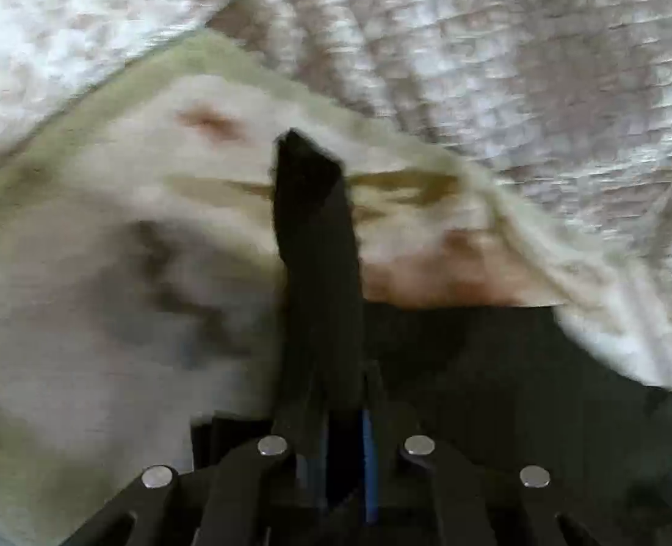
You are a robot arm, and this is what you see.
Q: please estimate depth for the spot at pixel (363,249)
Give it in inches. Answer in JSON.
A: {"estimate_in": 10.6}
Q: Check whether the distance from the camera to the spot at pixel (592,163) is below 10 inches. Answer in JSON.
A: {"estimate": false}
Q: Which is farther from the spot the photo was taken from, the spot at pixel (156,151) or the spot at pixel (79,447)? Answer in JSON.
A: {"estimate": "spot at pixel (156,151)"}
